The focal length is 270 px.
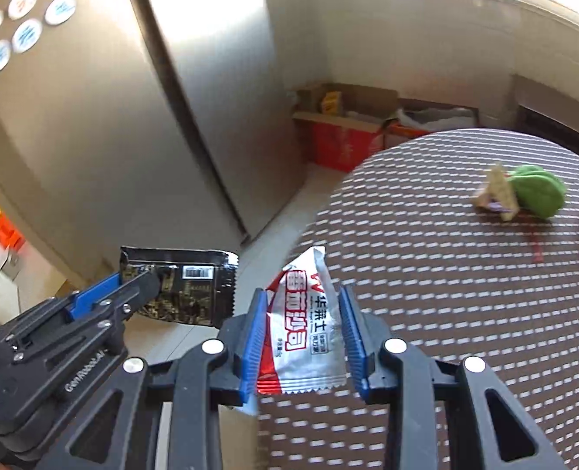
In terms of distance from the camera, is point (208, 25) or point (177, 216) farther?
point (177, 216)

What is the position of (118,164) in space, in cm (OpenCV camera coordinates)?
(-45.1, -18.1, 58.6)

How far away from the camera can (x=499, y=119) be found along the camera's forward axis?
78.5 cm

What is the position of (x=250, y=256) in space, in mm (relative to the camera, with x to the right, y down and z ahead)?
(-167, 92, 1138)

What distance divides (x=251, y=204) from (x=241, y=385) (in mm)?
1031

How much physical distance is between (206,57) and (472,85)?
3.283 feet

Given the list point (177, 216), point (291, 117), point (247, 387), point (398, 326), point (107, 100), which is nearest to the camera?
point (247, 387)

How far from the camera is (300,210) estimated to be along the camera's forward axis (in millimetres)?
1249

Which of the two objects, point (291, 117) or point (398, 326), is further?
point (291, 117)

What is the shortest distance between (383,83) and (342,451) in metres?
1.319

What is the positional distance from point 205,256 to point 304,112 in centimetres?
119.1

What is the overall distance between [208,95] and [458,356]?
2.767 feet

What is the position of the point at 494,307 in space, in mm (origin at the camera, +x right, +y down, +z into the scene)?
(152, 56, 152)

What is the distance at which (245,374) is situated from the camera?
7.0cm

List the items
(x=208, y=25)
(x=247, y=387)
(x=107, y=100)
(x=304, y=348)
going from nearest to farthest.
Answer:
(x=247, y=387) < (x=304, y=348) < (x=107, y=100) < (x=208, y=25)

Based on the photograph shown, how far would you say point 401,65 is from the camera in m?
0.927

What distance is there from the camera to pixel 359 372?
2.81 inches

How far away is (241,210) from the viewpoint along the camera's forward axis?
1.036 meters

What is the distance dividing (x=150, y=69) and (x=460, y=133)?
70.7 centimetres

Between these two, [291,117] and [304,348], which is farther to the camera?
[291,117]

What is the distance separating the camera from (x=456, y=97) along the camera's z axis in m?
0.866

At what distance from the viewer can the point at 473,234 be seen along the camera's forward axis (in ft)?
0.640

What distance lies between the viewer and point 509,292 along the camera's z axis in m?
0.154
